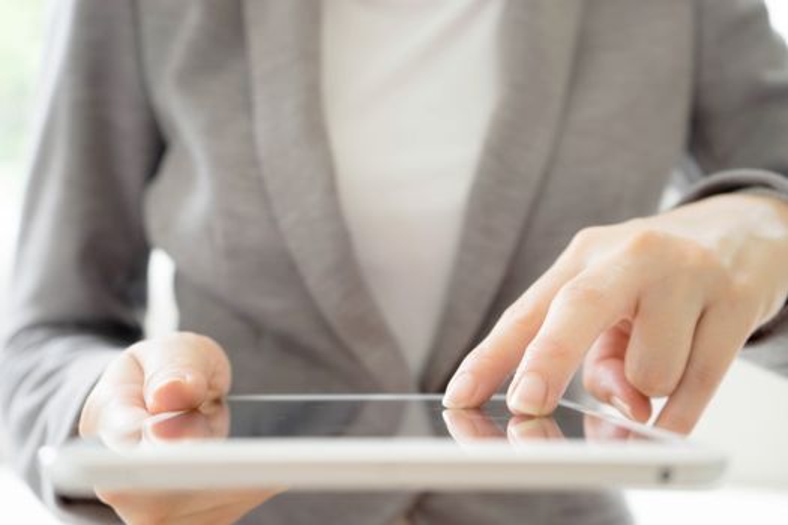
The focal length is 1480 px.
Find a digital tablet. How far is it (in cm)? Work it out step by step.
Location: (381, 449)
Opposite edges: (45, 449), (724, 461)
Size in the image = √((724 - 45)² + (461 - 449)²) = 679 px
True size ≈ 17.5 cm
Depth = focal length × true size / size in the image = 1480 × 17.5 / 679 = 38.1 cm
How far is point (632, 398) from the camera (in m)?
0.53
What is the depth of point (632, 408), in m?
0.53
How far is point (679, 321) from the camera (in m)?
0.50
